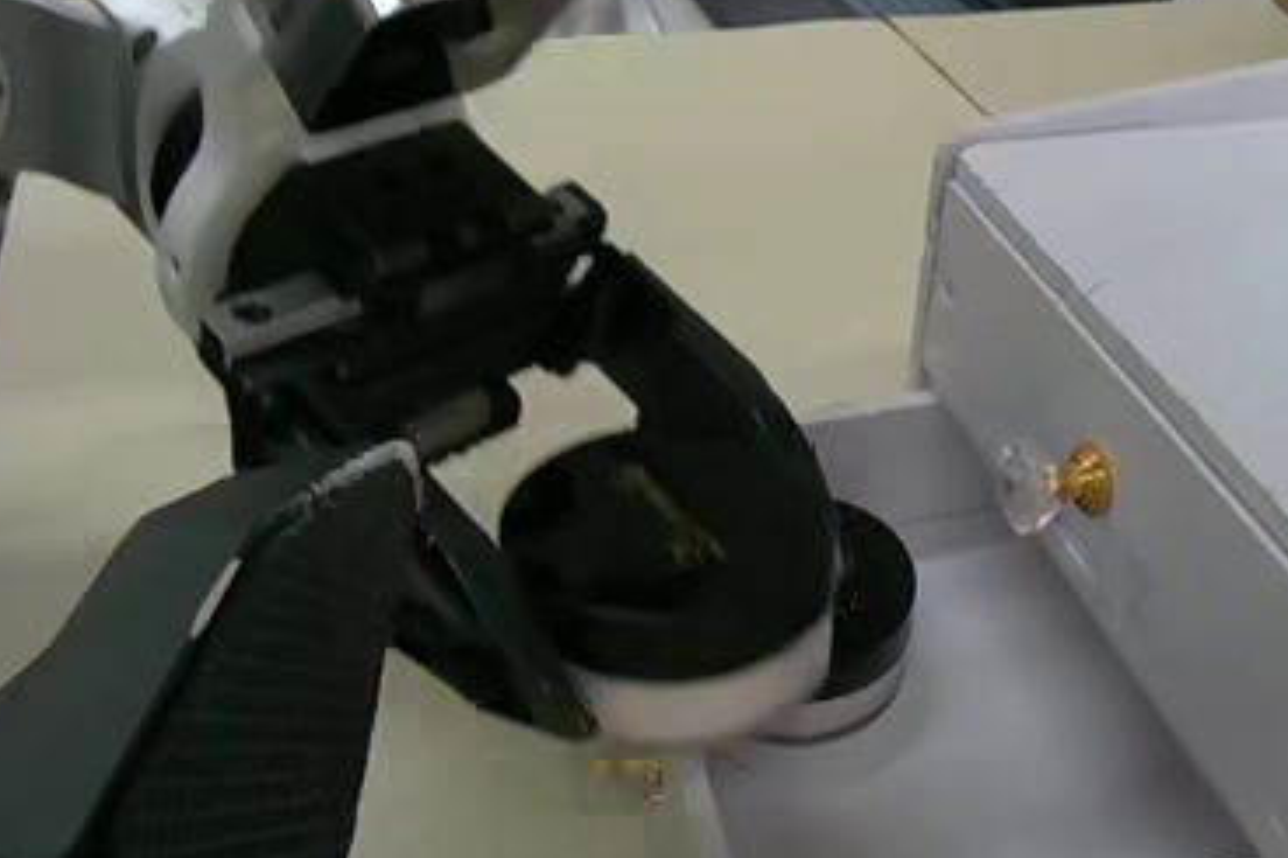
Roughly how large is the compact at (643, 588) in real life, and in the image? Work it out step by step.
Actual size: about 5.1 cm
Edge pixels: (519, 588), (834, 588)
Size in pixels = 834 - 519 = 315 px
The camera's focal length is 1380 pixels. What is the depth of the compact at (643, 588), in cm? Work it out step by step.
Depth = focal length * actual size / size in pixels = 1380 * 5.1 / 315 = 22.3 cm
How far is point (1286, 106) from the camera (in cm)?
31.9
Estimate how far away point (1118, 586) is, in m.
0.250
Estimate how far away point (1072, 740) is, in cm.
29.8
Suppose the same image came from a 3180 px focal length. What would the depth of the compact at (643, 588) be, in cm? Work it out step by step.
Depth = focal length * actual size / size in pixels = 3180 * 5.1 / 315 = 51.5 cm
